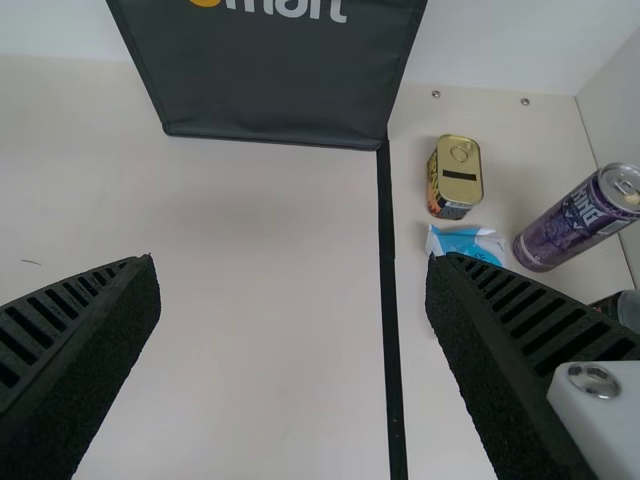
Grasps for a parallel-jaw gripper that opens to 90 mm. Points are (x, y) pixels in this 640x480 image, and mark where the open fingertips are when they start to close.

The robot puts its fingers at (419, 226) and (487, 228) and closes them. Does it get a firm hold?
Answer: No

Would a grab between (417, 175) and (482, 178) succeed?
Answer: Yes

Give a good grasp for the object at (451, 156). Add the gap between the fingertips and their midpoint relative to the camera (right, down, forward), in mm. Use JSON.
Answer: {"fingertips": [[416, 184], [484, 198]], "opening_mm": 89, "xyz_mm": [166, -62, 502]}

